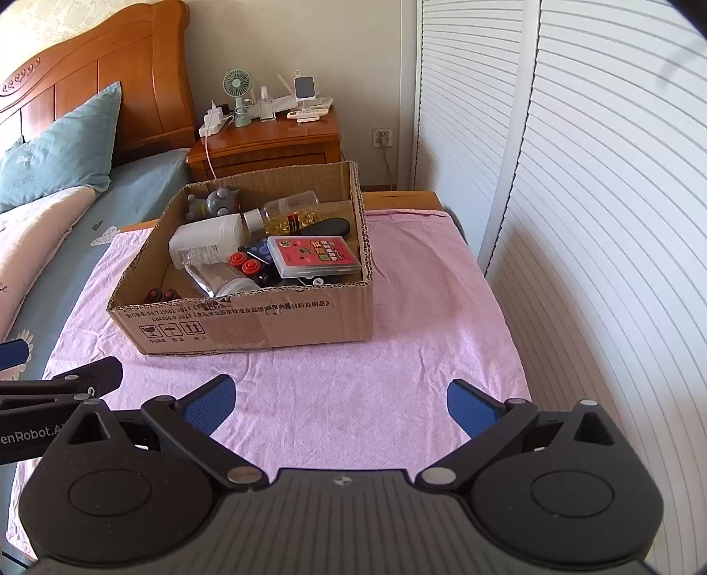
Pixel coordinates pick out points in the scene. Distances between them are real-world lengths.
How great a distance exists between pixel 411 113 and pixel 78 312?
1.313 metres

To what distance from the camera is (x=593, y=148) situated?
308 mm

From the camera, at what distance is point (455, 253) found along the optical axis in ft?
1.283

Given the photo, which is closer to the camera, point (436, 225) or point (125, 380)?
point (125, 380)

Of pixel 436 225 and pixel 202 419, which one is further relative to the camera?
pixel 436 225

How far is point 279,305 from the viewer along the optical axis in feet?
0.868

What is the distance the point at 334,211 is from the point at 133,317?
0.293m

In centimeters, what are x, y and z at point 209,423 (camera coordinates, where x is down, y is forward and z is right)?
(4.3, 10.6, -4.7)

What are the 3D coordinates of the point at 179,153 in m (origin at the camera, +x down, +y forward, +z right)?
(-0.507, 0.936, -0.552)

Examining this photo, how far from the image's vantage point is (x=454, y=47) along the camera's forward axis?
67.9 cm

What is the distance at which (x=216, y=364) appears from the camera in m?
0.304

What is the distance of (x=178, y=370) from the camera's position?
0.301m

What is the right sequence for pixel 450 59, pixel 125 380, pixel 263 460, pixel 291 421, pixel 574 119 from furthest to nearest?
pixel 450 59
pixel 574 119
pixel 125 380
pixel 291 421
pixel 263 460

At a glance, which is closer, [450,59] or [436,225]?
[436,225]

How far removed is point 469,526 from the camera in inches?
1.63

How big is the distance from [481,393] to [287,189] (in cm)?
40.8

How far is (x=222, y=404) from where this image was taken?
0.384ft

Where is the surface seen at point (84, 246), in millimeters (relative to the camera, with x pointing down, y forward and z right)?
(-144, 633, -650)

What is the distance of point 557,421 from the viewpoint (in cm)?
7.5

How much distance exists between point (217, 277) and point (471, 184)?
0.753m

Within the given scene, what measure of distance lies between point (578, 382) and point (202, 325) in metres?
0.519

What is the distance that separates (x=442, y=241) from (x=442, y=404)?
8.75 inches

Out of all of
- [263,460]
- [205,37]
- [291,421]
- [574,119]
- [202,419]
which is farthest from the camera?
[205,37]
